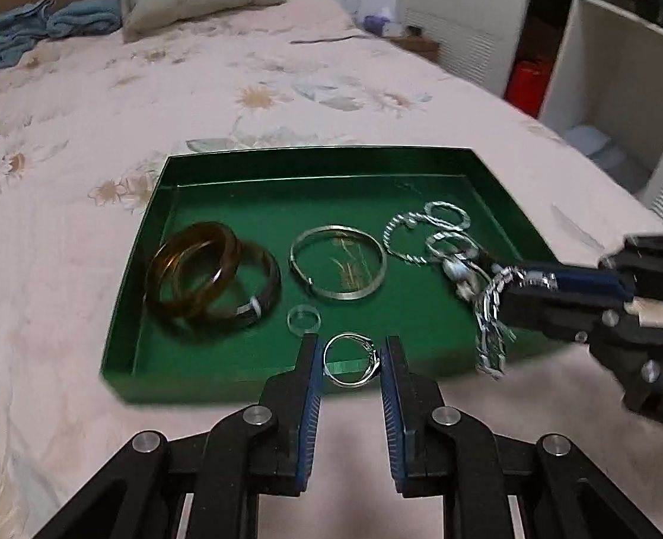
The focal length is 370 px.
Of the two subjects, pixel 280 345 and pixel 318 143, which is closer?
pixel 280 345

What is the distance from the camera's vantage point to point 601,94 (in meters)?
1.13

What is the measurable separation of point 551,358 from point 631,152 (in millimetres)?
1559

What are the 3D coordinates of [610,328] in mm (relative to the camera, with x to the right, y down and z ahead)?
(94, 22, 96)

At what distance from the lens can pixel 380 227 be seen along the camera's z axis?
0.29 metres

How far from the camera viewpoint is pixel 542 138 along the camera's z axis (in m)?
0.46

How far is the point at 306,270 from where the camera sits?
0.25 m

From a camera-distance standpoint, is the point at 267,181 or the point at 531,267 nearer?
the point at 531,267

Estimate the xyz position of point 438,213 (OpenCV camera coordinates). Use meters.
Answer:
(0.094, -0.048, 0.308)

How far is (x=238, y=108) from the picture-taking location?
0.44m

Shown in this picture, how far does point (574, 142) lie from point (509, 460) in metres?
1.55

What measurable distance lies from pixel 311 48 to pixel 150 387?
2.508 feet

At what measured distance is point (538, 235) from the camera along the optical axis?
25.2cm

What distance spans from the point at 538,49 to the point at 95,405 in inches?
65.92

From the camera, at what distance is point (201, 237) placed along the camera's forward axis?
24.5 cm

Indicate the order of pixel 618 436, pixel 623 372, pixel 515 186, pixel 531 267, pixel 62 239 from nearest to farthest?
pixel 623 372
pixel 531 267
pixel 618 436
pixel 62 239
pixel 515 186

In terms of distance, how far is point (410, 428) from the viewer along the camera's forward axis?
0.261 feet
